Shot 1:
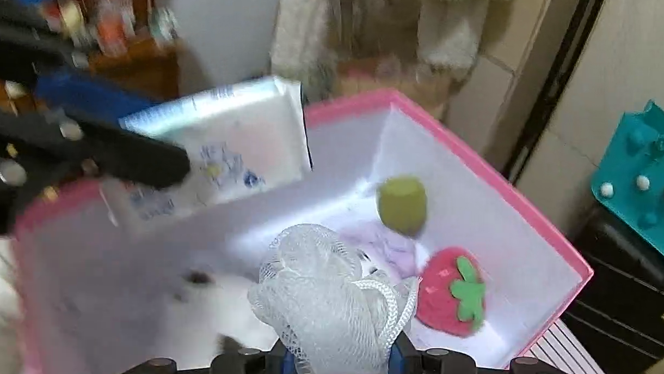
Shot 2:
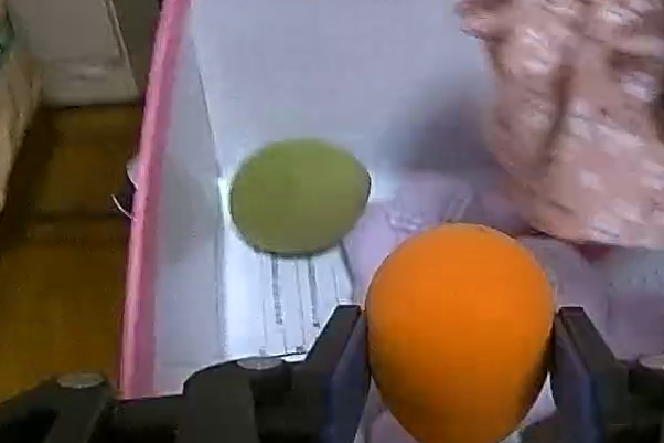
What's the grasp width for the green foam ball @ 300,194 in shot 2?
approximately 49 mm
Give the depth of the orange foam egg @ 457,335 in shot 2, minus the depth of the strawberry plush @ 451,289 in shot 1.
-140 mm
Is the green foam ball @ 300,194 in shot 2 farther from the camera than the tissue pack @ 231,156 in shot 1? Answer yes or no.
yes
